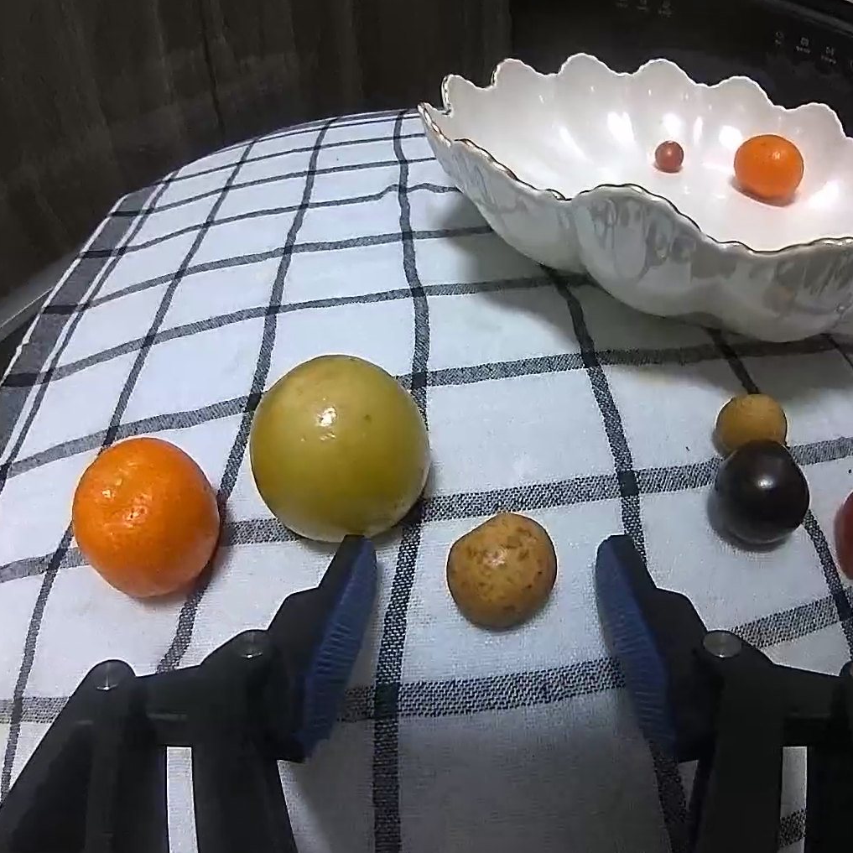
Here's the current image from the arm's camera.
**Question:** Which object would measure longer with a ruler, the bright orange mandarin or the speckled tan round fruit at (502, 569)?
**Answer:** The bright orange mandarin.

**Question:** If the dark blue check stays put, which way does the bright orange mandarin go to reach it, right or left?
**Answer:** Right.

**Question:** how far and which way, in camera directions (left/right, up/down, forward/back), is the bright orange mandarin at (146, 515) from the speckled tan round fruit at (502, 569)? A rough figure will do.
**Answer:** 88 mm left, 9 mm up and 2 mm back.

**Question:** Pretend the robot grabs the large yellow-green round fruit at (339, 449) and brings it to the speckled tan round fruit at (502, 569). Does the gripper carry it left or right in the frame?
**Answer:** Right.

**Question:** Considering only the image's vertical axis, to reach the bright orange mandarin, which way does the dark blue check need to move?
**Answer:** Up.

